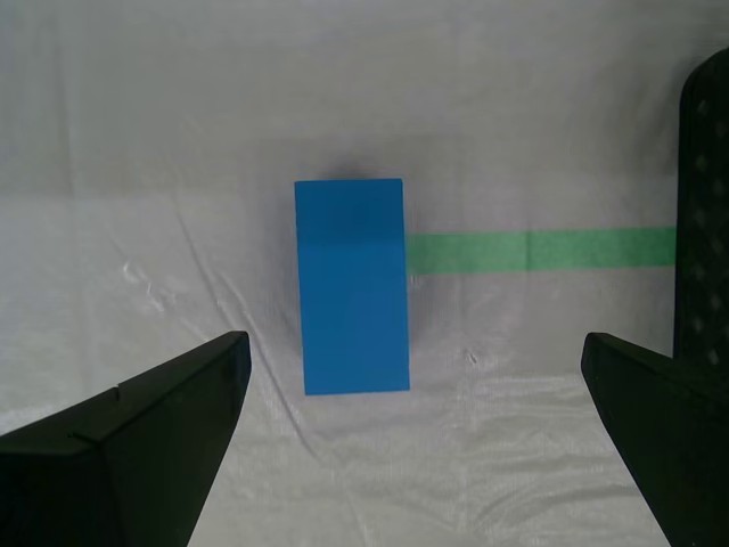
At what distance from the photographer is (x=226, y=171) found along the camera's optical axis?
0.19m

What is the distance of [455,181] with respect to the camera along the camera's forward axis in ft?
0.64

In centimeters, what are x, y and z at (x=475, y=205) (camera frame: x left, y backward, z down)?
(-4.5, -19.8, -3.2)

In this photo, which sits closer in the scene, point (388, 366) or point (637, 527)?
point (388, 366)

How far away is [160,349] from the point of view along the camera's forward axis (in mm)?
194

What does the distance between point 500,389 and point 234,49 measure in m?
0.19

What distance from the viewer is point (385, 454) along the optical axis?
0.20 metres

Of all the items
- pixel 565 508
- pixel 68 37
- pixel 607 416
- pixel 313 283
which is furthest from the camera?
pixel 565 508

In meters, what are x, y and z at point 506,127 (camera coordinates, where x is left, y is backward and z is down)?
(-0.058, -0.195, -0.066)

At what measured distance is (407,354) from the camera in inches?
6.56

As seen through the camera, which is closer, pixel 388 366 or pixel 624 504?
pixel 388 366

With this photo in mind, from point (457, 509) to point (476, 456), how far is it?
0.088 feet

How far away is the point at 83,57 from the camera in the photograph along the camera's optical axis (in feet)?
0.61

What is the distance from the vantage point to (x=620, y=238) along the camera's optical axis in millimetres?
204

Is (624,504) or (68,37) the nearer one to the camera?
(68,37)

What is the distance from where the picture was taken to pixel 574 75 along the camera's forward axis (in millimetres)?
195

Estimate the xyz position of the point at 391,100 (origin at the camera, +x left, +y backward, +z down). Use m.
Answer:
(-0.008, -0.192, -0.076)

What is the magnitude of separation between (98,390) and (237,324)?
0.07 m

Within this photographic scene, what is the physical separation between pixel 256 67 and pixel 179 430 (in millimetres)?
162

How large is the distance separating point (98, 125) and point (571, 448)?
0.26m

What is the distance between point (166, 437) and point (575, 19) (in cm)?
22.0

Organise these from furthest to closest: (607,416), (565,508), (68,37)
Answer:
(565,508) > (68,37) > (607,416)

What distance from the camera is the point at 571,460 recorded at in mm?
210
